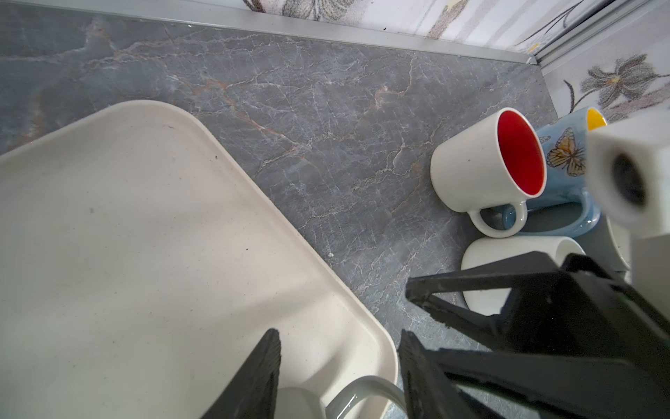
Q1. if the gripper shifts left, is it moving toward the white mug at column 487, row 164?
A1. No

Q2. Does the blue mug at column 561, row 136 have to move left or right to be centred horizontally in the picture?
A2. Left

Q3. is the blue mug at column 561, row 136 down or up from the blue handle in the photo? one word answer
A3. Up

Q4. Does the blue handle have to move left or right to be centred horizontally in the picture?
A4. Left

